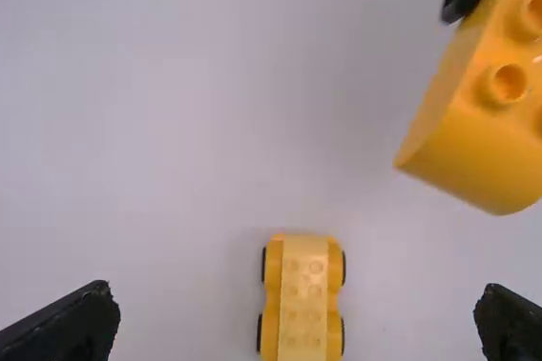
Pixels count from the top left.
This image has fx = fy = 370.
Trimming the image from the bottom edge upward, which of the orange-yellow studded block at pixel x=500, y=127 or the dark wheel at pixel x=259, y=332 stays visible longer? The orange-yellow studded block
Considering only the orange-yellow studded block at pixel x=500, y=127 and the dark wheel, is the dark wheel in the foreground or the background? The background
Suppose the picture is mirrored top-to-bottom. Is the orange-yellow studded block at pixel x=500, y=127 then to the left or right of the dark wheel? Right
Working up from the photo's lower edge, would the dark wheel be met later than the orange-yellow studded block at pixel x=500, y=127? No
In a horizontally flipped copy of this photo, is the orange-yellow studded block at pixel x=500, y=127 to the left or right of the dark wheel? Left
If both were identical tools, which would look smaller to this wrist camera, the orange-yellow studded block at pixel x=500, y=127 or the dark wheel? The dark wheel
